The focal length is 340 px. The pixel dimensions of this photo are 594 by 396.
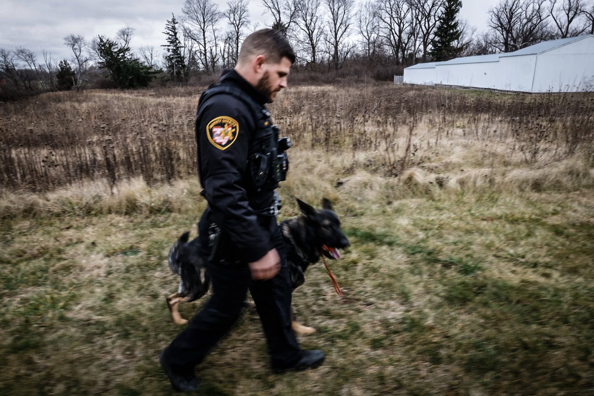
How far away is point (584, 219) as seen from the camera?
14.4 ft

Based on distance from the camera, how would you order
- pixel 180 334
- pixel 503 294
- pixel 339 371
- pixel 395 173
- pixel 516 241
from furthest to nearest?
pixel 395 173
pixel 516 241
pixel 503 294
pixel 339 371
pixel 180 334

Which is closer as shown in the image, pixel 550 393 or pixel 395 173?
pixel 550 393

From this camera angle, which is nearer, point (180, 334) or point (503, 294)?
point (180, 334)

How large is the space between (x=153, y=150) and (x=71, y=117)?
22.9ft

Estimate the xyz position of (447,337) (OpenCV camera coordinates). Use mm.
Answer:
(1113, 1032, 2539)

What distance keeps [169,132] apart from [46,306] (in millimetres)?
5464

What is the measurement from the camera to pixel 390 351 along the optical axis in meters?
2.45

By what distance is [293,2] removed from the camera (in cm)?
5147

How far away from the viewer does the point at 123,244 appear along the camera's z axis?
4207mm

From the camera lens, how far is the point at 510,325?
261cm

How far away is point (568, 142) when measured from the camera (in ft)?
20.9

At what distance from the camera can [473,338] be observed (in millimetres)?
2514

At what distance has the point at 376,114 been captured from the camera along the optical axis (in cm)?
995

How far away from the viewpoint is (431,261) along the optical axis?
144 inches

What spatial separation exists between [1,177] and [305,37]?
53.8 meters

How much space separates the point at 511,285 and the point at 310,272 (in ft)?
6.09

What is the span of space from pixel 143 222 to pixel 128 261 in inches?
45.0

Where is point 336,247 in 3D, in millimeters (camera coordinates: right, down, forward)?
(306, 388, 2680)

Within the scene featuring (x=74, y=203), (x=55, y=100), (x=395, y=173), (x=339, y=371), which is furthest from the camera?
(x=55, y=100)

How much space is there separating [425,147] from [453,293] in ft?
16.2

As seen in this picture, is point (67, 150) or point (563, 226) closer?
point (563, 226)

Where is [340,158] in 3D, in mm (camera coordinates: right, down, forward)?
(871, -800, 6918)
